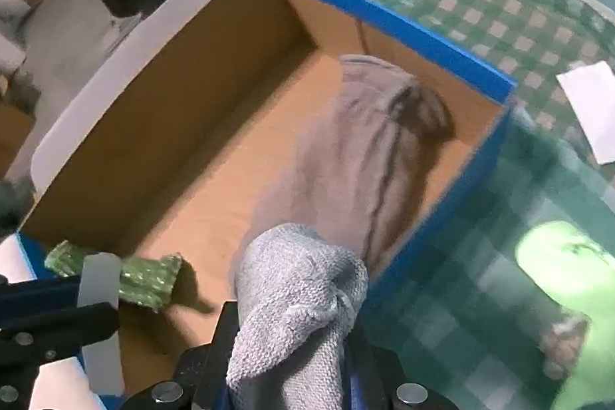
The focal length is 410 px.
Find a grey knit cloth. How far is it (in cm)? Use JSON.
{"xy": [300, 287], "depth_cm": 9.6}
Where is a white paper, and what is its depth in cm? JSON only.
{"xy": [596, 95], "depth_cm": 55.1}
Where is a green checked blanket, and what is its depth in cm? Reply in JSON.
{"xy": [463, 345], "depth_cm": 26.1}
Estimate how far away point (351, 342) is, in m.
0.096
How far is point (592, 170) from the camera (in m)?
0.258
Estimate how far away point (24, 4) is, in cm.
205.1
